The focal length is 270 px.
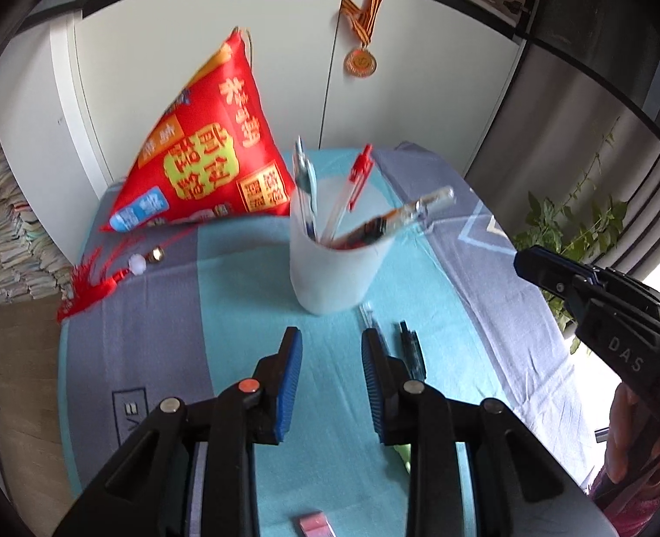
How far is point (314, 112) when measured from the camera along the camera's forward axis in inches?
20.05

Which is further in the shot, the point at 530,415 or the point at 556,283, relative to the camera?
the point at 530,415

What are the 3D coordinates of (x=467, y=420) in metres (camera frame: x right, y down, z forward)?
(0.042, 0.047, 0.064)

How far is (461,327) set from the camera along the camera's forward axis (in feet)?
0.78

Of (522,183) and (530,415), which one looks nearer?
(530,415)

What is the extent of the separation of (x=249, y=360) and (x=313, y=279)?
85 millimetres

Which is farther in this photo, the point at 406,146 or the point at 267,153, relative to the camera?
the point at 406,146

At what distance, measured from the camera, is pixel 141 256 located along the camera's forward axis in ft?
0.75

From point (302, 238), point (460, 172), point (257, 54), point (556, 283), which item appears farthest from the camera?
point (460, 172)

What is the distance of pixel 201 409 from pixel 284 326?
147 millimetres

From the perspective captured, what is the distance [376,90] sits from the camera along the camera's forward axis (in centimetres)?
49.3

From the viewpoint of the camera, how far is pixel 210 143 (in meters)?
0.19

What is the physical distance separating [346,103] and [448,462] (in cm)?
61.8

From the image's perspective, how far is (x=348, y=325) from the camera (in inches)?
8.94

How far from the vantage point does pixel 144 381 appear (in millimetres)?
167

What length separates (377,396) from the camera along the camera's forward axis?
0.08m

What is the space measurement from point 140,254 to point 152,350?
0.357ft

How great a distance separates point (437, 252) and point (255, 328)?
0.699 ft

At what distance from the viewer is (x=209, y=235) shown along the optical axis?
0.26 m

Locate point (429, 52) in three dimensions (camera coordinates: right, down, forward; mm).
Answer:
(222, -487, 421)

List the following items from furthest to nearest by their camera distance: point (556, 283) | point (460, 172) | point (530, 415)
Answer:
point (460, 172), point (530, 415), point (556, 283)

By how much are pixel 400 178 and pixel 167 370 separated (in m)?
0.37

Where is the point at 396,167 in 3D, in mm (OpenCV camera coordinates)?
(100, -154, 377)
